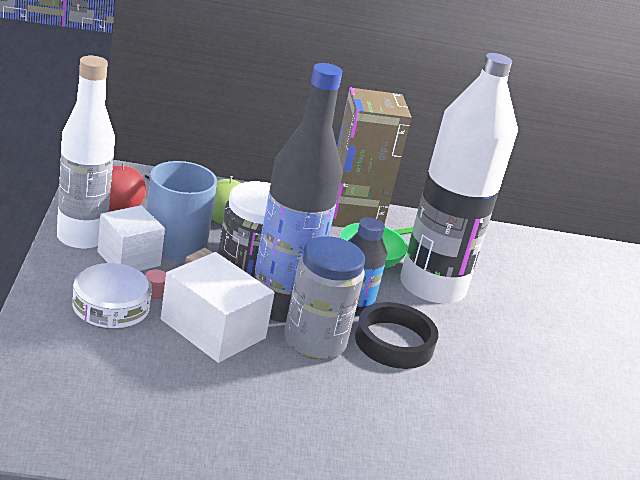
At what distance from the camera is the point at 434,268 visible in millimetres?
1233

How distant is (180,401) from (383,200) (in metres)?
0.461

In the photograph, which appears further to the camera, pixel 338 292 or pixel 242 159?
pixel 242 159

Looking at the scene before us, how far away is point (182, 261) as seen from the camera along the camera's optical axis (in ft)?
4.040

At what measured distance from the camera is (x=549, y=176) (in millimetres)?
1814

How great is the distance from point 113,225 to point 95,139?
10.2 centimetres

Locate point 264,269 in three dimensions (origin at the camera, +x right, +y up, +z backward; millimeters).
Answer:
(-63, -33, -1140)

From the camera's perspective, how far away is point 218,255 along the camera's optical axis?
113.8cm

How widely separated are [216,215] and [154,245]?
0.422ft

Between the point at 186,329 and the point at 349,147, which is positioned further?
the point at 349,147

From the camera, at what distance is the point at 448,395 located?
3.624 ft

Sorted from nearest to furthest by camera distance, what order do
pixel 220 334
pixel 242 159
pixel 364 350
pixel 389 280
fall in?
pixel 220 334 → pixel 364 350 → pixel 389 280 → pixel 242 159

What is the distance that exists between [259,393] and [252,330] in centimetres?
8.0

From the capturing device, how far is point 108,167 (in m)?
1.178

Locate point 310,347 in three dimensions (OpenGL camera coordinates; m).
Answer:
(-0.010, -0.118, -1.102)

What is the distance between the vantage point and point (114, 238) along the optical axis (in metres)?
1.171

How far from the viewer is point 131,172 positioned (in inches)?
50.32
